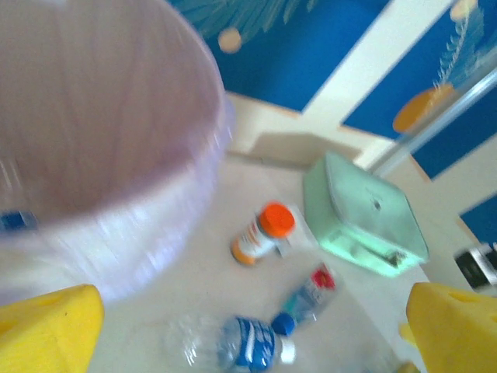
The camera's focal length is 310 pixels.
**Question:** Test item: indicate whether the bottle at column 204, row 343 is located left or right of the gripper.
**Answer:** left

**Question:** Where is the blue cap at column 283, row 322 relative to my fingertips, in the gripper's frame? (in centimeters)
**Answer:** right 4.4 centimeters, down 27.0 centimeters and forward 22.0 centimeters

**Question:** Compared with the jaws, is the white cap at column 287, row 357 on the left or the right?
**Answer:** right

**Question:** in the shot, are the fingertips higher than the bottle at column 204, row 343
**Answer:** yes

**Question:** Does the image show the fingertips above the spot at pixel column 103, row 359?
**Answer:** yes

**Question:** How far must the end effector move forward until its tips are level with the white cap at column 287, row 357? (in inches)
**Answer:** 7.2 inches

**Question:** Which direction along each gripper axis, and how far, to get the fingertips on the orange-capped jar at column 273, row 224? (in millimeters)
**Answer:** right 30 millimeters, down 159 millimeters and forward 288 millimeters

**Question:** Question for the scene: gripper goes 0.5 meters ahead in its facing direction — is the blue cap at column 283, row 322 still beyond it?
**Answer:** no

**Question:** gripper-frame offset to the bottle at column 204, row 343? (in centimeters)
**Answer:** left 5.9 centimeters, down 27.2 centimeters and forward 18.9 centimeters

